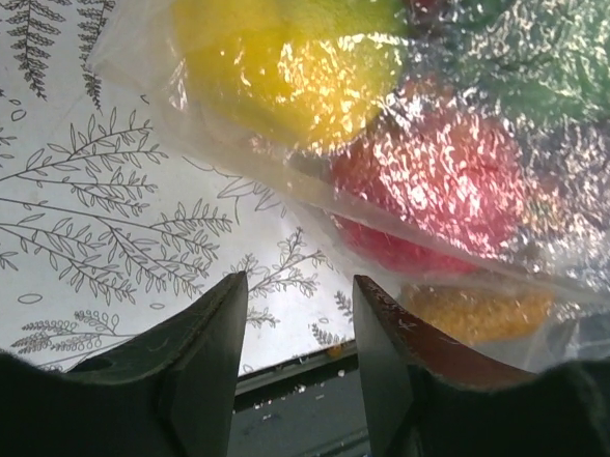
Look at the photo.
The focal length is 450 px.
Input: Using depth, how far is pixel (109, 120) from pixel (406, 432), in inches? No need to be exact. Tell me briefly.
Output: In the real scene, pixel (109, 120) and pixel (406, 432) are separated by 6 inches, point to point.
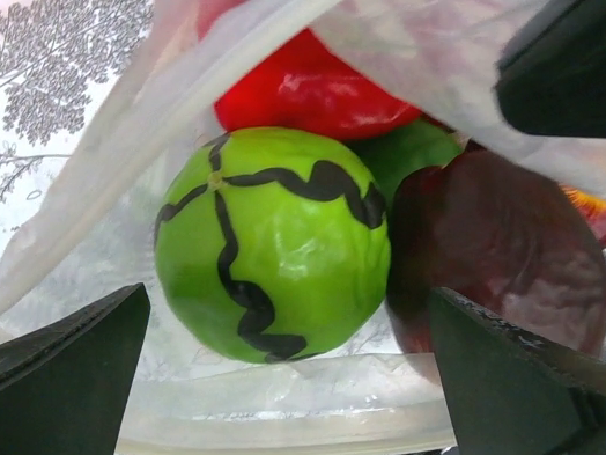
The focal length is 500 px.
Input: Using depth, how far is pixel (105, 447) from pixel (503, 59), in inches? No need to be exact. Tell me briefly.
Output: In the real scene, pixel (105, 447) and pixel (503, 59) are separated by 5 inches, point to point.
